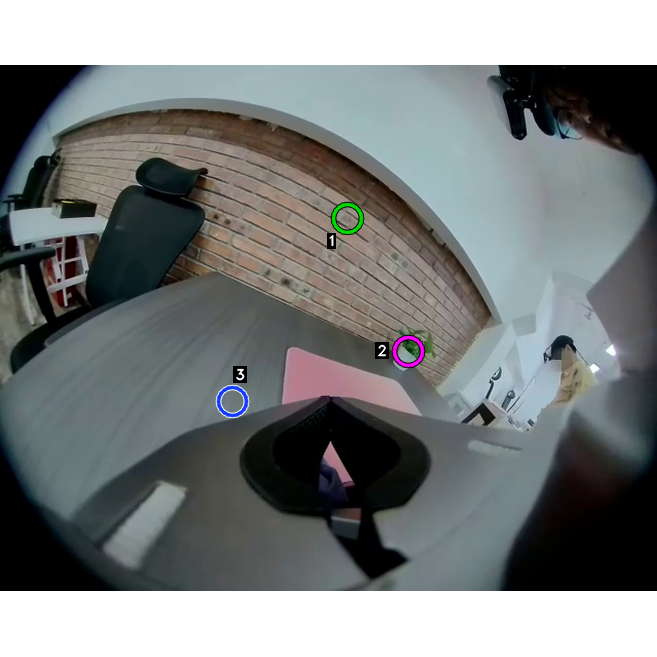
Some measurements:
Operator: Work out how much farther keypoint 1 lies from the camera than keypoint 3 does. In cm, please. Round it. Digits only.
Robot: 39
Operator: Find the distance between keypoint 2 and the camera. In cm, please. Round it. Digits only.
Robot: 70
